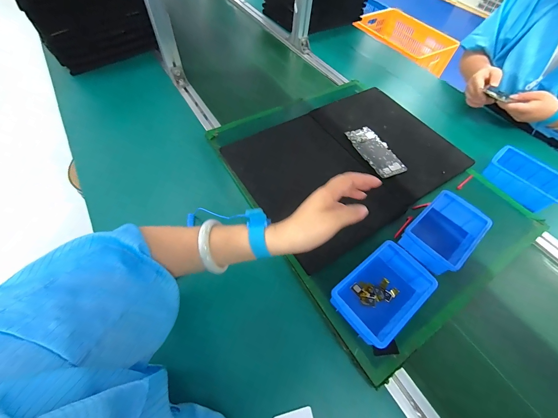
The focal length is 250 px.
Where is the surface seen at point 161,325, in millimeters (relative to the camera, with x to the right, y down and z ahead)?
(-125, 124, 263)

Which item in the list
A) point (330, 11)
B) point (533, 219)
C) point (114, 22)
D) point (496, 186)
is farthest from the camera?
point (330, 11)

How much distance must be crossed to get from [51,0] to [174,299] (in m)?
0.884

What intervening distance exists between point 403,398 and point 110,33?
117.4cm

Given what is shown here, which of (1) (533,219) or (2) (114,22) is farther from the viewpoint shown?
(2) (114,22)

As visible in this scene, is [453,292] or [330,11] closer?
[453,292]

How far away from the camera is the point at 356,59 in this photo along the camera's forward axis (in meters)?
1.032

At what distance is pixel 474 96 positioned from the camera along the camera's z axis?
700 mm

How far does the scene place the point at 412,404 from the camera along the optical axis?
35.6 cm

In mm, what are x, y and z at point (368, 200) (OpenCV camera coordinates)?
(188, -18, 517)

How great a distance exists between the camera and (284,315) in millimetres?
404

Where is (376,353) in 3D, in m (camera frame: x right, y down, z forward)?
(0.146, 0.216, 0.368)

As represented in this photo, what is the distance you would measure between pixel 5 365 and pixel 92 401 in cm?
5.2

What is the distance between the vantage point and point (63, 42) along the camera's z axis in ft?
2.371

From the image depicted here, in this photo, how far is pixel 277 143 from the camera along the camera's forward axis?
1.994 feet

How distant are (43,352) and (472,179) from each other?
2.443 ft

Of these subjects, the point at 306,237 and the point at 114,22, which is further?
the point at 114,22

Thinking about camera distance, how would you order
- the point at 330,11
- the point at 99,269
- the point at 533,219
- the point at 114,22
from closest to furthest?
the point at 99,269
the point at 533,219
the point at 114,22
the point at 330,11

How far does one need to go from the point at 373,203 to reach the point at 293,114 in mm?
341

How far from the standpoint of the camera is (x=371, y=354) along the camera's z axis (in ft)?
1.207

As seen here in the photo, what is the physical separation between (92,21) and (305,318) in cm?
100.4

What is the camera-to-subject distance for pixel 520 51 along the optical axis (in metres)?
0.695

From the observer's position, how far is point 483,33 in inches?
30.26
